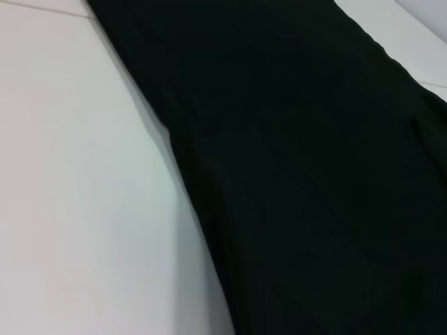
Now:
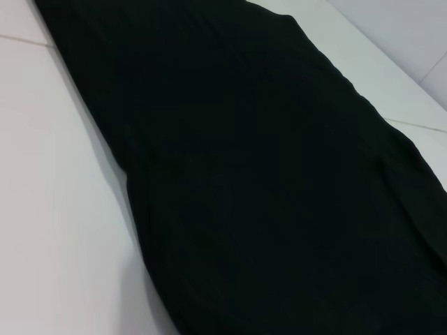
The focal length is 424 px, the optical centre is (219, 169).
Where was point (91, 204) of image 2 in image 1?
[139, 158]
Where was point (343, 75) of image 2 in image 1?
[374, 40]
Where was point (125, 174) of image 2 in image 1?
[168, 131]
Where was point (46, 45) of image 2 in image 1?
[87, 16]
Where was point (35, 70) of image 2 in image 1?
[80, 40]
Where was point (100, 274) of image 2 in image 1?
[152, 218]
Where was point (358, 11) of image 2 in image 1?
out of view
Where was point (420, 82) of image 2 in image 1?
out of view
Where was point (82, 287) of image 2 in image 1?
[137, 227]
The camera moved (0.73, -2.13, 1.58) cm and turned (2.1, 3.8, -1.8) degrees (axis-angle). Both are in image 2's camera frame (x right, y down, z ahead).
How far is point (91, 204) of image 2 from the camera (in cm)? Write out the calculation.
Same point in image 1: (139, 158)
Lens distortion: small
Without the rotation = (139, 158) rotated by (-2.1, -3.8, 1.8) degrees = (110, 171)
Disparity in y = 171 - 204 = -33 px
Pixels from centre = 171 - 169 = 2 px
Depth = (focal length * move down - pixels from centre * move ahead) / disparity = (424 * (-2.13) - 2 * 1.58) / (-33) = (-903.12 - 3.16) / (-33) = -906.28 / (-33) = 27.5 cm
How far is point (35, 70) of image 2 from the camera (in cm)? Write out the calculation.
Same point in image 1: (80, 40)
Lens distortion: small
Without the rotation = (80, 40) rotated by (-2.1, -3.8, 1.8) degrees = (54, 49)
Disparity in y = 49 - 70 = -21 px
Pixels from centre = 49 - 169 = -120 px
Depth = (focal length * move down - pixels from centre * move ahead) / disparity = (424 * (-2.13) - (-120) * 1.58) / (-21) = (-903.12 - (-189.6)) / (-21) = -713.52 / (-21) = 34.0 cm
